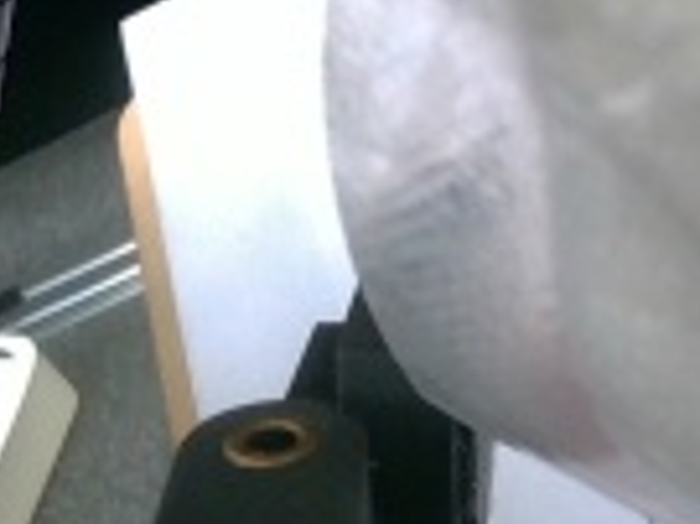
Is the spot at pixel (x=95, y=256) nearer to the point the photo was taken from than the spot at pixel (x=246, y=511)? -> No.
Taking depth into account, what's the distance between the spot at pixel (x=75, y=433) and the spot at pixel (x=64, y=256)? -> ~23 cm.
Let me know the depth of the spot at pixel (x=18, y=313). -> ~133 cm.
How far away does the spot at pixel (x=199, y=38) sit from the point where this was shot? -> ~38 cm.
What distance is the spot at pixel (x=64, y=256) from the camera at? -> ~135 cm.
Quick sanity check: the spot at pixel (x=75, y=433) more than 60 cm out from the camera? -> Yes.
